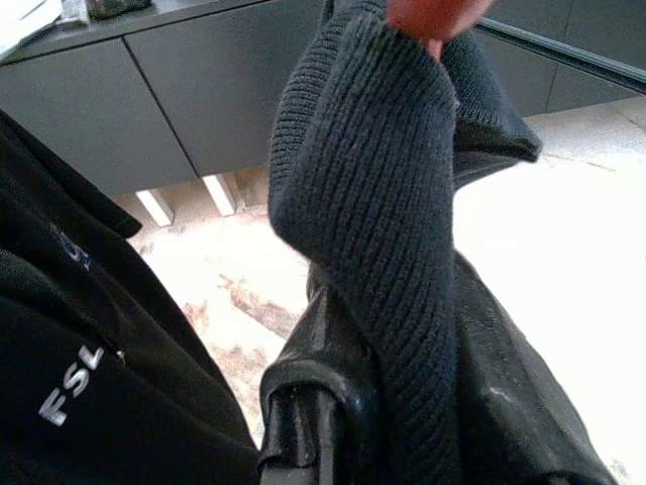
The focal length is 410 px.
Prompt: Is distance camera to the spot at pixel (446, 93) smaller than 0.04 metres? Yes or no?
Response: No

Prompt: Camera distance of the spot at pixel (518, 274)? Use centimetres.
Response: It's about 89.2 centimetres away.

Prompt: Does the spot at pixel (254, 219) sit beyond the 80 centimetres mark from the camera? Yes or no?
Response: Yes

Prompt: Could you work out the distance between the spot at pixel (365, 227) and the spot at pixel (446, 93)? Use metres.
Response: roughly 0.023 metres

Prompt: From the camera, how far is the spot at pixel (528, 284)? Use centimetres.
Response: Roughly 87.1 centimetres from the viewpoint.

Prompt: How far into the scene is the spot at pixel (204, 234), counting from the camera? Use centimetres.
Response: Roughly 119.5 centimetres.

